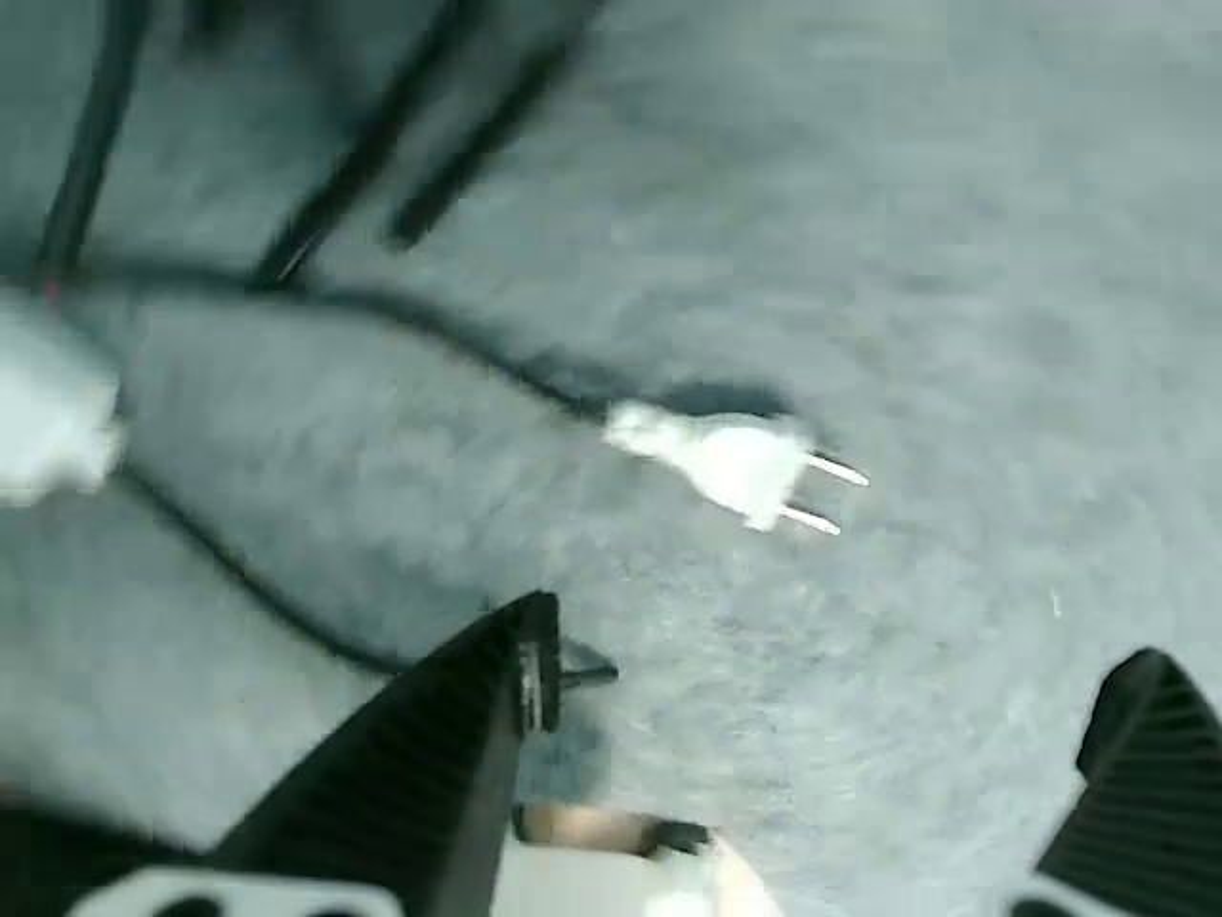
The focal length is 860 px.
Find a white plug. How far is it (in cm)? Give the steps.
Position in the image: (722, 455)
Endpoints: (707, 498), (755, 417)
Size in the image = √((755 - 707)² + (498 - 417)²) = 94 px
True size ≈ 2.0 cm
Depth = focal length × true size / size in the image = 860 × 2.0 / 94 = 18.3 cm
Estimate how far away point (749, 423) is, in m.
0.18
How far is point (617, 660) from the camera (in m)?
0.21
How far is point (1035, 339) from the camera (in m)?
0.18
